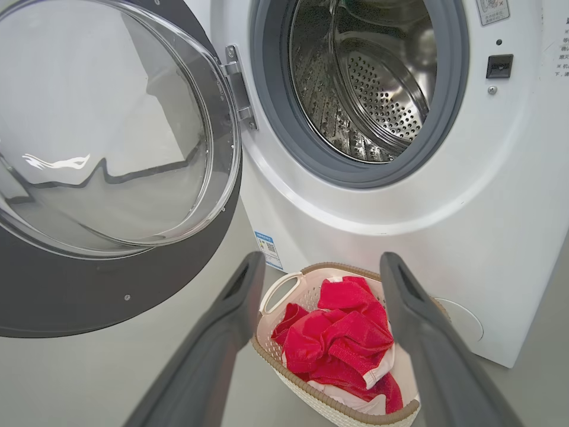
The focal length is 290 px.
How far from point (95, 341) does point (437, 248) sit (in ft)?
2.556

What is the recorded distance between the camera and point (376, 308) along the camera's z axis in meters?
0.466

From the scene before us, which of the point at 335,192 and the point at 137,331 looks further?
the point at 137,331

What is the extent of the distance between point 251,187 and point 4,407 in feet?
2.230

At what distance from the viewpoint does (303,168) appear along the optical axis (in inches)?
20.80

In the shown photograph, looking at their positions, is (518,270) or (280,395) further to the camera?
(280,395)

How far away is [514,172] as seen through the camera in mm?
285

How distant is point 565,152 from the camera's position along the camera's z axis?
0.809 feet

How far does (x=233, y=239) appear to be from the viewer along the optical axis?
0.953m

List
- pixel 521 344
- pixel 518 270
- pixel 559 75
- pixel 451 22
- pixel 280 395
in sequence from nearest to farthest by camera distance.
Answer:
1. pixel 559 75
2. pixel 451 22
3. pixel 518 270
4. pixel 521 344
5. pixel 280 395

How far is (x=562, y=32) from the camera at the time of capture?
0.687 feet

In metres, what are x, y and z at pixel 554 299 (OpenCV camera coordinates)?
(0.532, 0.171, 0.520)

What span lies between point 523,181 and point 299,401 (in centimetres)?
46.5

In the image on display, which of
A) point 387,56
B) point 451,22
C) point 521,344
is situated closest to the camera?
point 451,22

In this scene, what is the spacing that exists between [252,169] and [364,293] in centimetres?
32.1

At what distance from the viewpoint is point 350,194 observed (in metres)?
0.483

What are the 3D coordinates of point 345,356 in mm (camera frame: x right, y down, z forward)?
(85, 202, 407)

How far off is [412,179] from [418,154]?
0.040 meters

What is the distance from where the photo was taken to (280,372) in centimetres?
40.4

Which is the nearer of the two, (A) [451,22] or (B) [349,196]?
(A) [451,22]

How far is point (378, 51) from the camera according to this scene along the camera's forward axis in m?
0.640

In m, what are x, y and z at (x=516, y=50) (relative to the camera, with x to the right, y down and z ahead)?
(0.216, -0.153, 0.248)

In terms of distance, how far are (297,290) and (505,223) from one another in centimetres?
35.6
